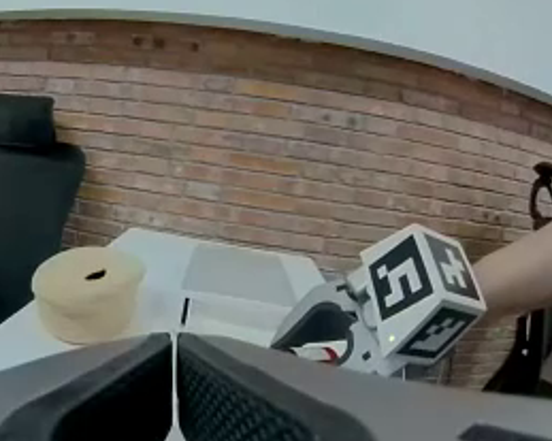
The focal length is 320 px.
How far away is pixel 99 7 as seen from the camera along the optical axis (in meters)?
0.698

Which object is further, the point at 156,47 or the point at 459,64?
the point at 459,64

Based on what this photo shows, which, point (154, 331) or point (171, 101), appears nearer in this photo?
point (154, 331)

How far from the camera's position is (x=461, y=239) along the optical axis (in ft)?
3.959

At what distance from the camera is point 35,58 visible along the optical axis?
2.599ft

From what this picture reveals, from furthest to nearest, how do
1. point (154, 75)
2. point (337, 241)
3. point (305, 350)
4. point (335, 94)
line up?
point (337, 241), point (335, 94), point (154, 75), point (305, 350)

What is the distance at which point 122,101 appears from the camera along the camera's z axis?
2.918ft

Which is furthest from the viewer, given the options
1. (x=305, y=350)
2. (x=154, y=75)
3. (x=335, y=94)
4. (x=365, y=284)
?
(x=335, y=94)

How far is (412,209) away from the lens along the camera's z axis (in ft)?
3.743

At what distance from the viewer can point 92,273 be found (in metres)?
0.483

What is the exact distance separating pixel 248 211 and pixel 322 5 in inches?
25.91

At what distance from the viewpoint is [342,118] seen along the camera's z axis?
40.42 inches

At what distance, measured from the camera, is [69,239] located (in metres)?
0.962

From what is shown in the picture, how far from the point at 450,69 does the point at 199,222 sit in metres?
0.965

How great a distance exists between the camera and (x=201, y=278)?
55.9 centimetres

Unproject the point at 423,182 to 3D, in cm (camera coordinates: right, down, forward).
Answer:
(50.7, -12.0, 112.6)

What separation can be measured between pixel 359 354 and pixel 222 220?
79.1cm

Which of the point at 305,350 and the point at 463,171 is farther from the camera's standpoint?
the point at 463,171

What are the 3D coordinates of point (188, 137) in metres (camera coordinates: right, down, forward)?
(-0.264, -0.259, 0.955)

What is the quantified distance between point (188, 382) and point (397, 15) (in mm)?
1068

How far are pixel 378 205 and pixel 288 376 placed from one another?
1085mm

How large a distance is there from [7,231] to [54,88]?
50.9 cm

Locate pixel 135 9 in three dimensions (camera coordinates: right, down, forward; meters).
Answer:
(-0.363, -0.597, 0.723)
